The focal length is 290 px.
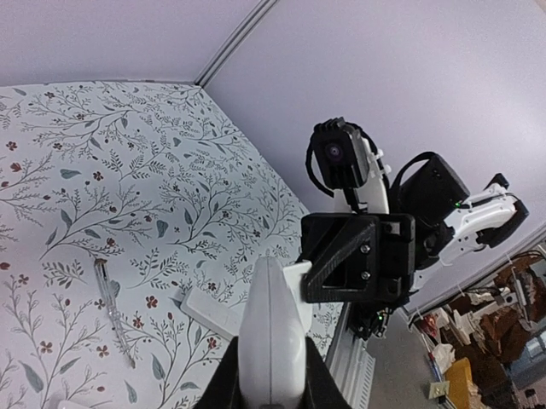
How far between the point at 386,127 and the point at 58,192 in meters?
0.73

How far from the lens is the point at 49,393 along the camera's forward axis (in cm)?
17.6

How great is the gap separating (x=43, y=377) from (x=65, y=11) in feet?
1.65

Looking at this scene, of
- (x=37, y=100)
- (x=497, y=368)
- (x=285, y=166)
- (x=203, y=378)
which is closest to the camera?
(x=203, y=378)

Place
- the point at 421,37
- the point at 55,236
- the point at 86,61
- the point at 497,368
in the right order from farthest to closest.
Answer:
1. the point at 497,368
2. the point at 421,37
3. the point at 86,61
4. the point at 55,236

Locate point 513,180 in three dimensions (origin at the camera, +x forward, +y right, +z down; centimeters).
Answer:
(60.1, 65.9, -5.7)

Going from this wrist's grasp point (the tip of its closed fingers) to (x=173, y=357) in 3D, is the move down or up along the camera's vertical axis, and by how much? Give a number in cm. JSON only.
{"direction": "down", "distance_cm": 13.4}

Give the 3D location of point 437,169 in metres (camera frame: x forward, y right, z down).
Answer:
(0.246, 0.159, -0.031)

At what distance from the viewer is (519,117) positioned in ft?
1.81

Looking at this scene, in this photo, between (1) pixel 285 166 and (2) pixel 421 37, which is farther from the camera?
(1) pixel 285 166

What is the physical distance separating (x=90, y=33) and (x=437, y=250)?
2.115ft

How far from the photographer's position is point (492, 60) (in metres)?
0.54

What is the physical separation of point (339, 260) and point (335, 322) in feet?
1.44

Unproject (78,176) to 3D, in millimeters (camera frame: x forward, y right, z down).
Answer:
(351, -272, -34)

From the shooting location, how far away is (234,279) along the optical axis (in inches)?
17.78

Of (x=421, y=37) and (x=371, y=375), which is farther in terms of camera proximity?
(x=421, y=37)

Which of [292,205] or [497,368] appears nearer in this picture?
[292,205]

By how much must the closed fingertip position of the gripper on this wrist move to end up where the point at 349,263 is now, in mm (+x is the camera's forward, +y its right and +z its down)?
(121, 60, -4)

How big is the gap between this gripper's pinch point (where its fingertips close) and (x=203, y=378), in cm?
28.1

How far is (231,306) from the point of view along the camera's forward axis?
413mm

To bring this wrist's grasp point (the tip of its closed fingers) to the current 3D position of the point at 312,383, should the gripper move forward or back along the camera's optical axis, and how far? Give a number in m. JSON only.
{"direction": "back", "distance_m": 0.029}

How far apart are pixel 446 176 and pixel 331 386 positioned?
24.2 cm

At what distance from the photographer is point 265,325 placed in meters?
0.07

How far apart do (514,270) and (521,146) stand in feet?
1.18

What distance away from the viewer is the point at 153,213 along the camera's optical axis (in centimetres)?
41.6

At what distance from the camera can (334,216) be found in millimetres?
232

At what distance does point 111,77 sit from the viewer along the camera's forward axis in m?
0.54
